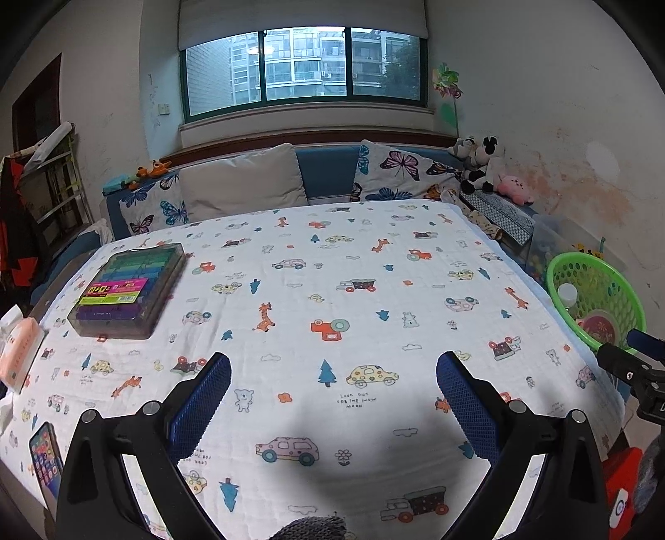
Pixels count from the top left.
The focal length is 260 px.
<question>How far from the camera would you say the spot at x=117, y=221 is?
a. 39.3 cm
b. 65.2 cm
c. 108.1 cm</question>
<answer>c. 108.1 cm</answer>
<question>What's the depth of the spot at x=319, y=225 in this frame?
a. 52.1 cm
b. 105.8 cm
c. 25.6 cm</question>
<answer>a. 52.1 cm</answer>
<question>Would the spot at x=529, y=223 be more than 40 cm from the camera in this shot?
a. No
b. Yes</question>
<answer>b. Yes</answer>
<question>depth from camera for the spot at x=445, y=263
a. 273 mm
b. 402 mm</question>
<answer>b. 402 mm</answer>
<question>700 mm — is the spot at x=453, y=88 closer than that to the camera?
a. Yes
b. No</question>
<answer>b. No</answer>
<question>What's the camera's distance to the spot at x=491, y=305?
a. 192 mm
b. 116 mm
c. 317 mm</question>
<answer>c. 317 mm</answer>
